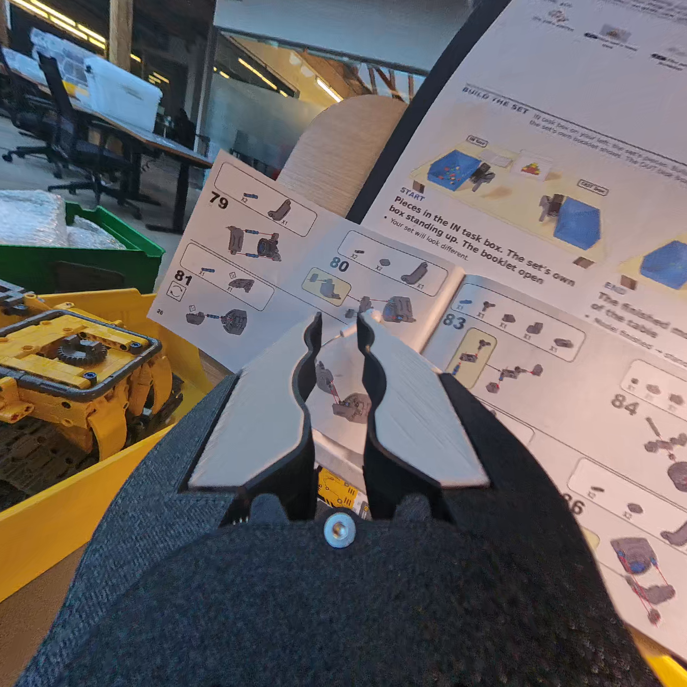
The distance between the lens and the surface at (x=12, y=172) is 268.8cm.
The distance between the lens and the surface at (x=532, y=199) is 17.4cm.
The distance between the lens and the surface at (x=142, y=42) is 471.0cm.
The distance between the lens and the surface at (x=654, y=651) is 14.5cm.
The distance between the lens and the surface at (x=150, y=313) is 21.1cm.
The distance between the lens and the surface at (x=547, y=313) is 16.1cm.
